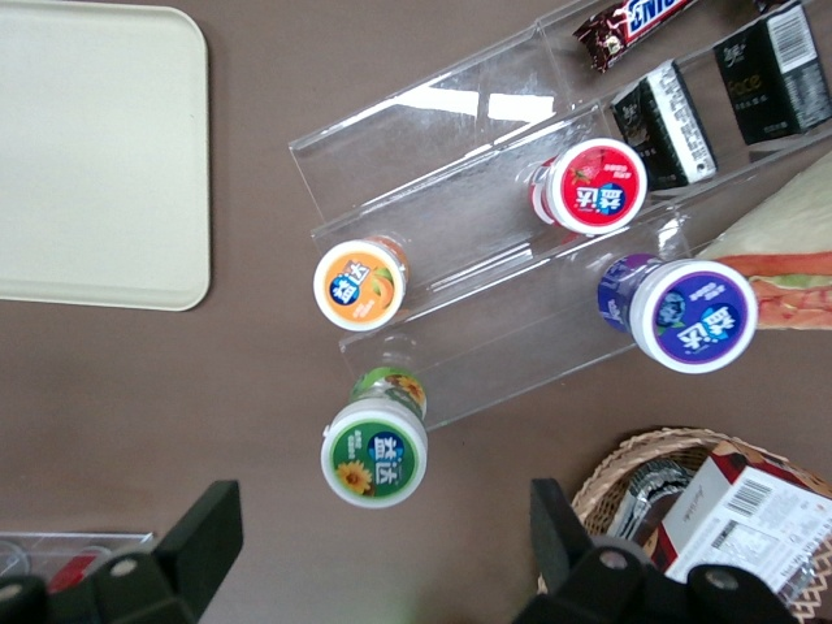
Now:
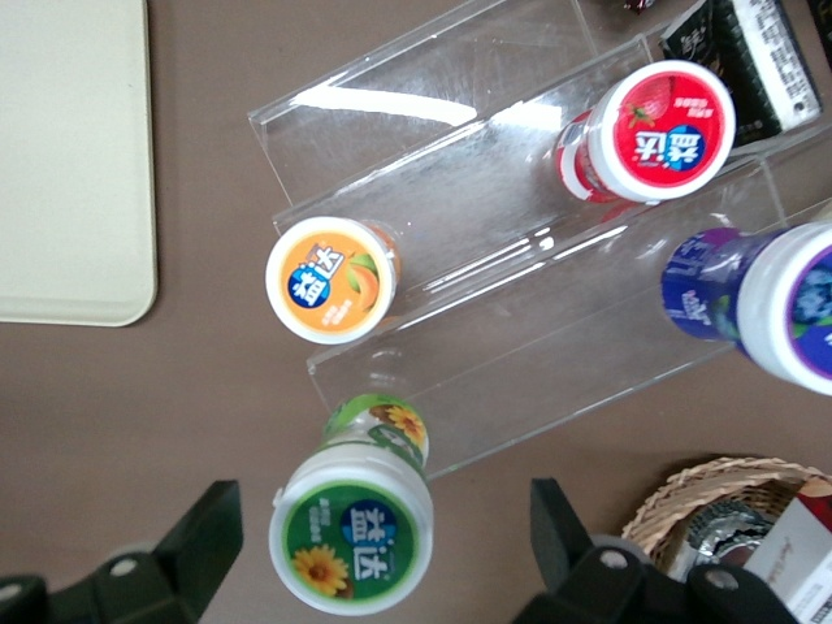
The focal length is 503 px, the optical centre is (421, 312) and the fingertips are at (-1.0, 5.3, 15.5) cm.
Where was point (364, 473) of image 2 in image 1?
[383, 415]
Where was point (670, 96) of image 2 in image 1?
[600, 163]
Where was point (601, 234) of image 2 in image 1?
[555, 256]
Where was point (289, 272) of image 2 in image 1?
[330, 279]
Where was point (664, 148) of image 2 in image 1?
[597, 199]
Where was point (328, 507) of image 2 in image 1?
[360, 436]
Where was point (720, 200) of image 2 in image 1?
[641, 233]
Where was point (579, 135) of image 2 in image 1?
[543, 181]
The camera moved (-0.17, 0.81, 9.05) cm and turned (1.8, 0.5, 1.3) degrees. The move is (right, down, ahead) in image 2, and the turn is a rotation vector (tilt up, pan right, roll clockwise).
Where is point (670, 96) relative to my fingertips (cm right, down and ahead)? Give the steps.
Match in image 1: (600, 163)
Lens distortion: small
Without the rotation = (600, 163) rotated by (-1.8, -0.5, -1.3) degrees = (590, 177)
Shift in y = 177 - 96 = 81 px
Pixels from centre = 177 - 312 = -135 px
Depth = (focal length * move down - pixels from centre * move ahead) / shift = (503 * 0.81 - (-135) * 9.05) / 81 = (407.43 - (-1221.75)) / 81 = 1629.18 / 81 = 20.1 cm
Right of the camera ≈ 10.1 cm
Down from the camera ≈ -8.7 cm
From the fingertips = (right, down, depth) - fingertips = (10.1, -8.7, 20.1) - (-1.0, 5.3, 15.5) = (11.1, -14.0, 4.6) cm
Between the fingers? no
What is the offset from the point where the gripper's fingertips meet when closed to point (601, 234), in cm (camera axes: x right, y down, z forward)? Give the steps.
Match in image 1: (555, 256)
Lens distortion: small
Without the rotation = (555, 256) rotated by (-1.8, -0.5, -1.3) degrees = (549, 269)
Shift in x = 549 - 601 = -52 px
Pixels from centre = 549 - 421 = 128 px
Depth = (focal length * move right - pixels from centre * move ahead) / shift = (503 * (-0.17) - 128 * 9.05) / (-52) = (-85.51 - 1158.4) / (-52) = -1243.91 / (-52) = 23.9 cm
Right of the camera = (x - centre x) * depth / focal length = (601 - 421) * 23.9 / 503 = 8.6 cm
Down from the camera = (y - centre y) * depth / focal length = (234 - 312) * 23.9 / 503 = -3.7 cm
From the fingertips = (right, down, depth) - fingertips = (8.6, -3.7, 23.9) - (-1.0, 5.3, 15.5) = (9.6, -9.0, 8.4) cm
Between the fingers? no
